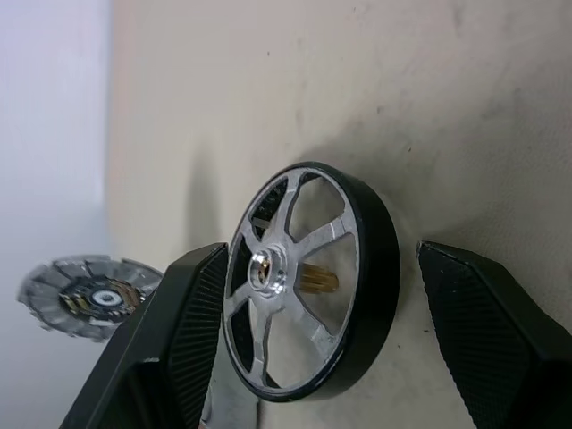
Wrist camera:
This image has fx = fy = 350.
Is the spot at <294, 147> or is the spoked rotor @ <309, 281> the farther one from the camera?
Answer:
The spot at <294, 147> lies farther out.
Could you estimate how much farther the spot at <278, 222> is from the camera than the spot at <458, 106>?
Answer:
Just about 2.4 centimetres.
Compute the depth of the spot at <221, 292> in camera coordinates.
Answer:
9.1 centimetres, roughly.
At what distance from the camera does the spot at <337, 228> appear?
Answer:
That's 9.1 centimetres.
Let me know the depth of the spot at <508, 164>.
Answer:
8.1 centimetres, roughly.
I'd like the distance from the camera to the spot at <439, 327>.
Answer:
Maybe 8.7 centimetres.
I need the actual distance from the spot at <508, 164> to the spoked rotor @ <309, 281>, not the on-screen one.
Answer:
Roughly 6.3 centimetres.
